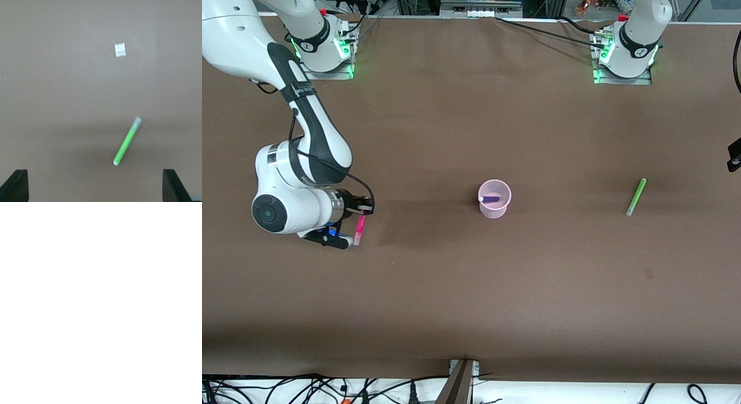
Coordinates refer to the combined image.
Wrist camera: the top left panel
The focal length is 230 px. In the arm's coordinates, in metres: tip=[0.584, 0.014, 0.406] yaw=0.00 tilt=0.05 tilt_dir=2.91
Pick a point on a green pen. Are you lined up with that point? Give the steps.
Green pen: pixel (127, 141)
Going straight down, the gripper lands at: (114, 99)
Gap right in the image: about 0.033 m
Gap up in the image: about -0.104 m
Image right, in the arm's axes = (cos(yaw), sin(yaw)) = (cos(0.00), sin(0.00)) = (1.000, 0.000)
Image up, in the arm's axes = (-sin(yaw), cos(yaw)) = (0.000, 1.000)
Move = gap right * image right + gap up * image up = 0.033 * (1.000, 0.000) + (-0.104) * (0.000, 1.000) = (0.033, -0.104) m
Goal = tip + move = (0.584, 0.014) + (0.033, -0.104) = (0.617, -0.090) m
Length of the move = sqrt(0.033^2 + (-0.104)^2) = 0.109 m
Lined up (within 0.02 m)? 0.109 >= 0.02, so no
